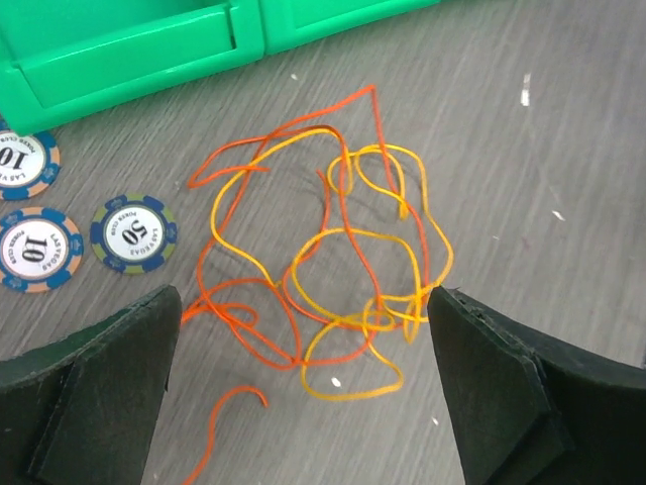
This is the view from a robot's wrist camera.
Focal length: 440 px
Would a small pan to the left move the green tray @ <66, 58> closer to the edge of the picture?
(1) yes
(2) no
2
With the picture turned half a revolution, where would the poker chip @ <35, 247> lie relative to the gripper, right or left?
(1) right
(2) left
1
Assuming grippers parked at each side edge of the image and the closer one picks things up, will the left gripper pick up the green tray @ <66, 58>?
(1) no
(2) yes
2
